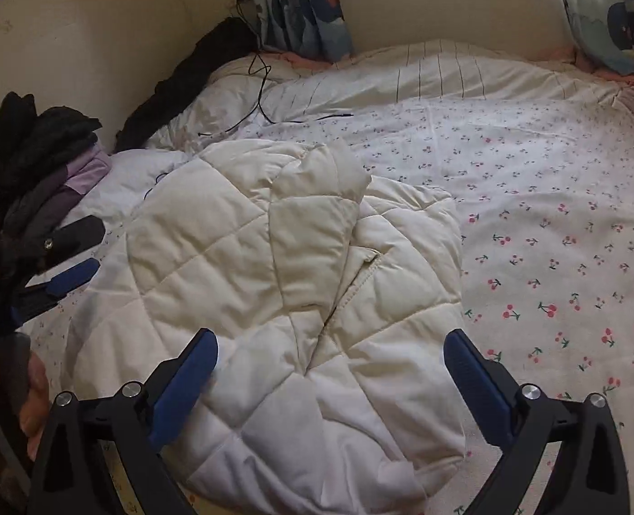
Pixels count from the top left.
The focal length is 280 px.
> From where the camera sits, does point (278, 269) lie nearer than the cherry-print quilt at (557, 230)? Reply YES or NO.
YES
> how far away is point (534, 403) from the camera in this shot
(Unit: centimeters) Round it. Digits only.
5
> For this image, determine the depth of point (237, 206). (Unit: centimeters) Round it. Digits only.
18
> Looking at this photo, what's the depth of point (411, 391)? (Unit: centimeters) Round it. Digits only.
12
